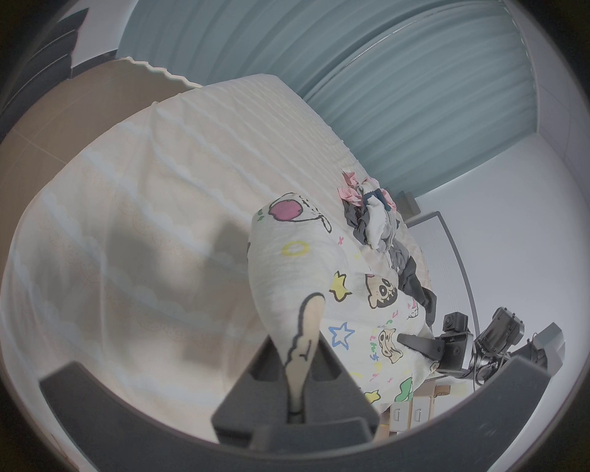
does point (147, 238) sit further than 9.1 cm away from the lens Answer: Yes.
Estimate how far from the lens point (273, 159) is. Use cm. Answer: 34 cm.
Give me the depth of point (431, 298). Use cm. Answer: 56 cm.
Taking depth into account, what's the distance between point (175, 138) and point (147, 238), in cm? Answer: 17 cm.
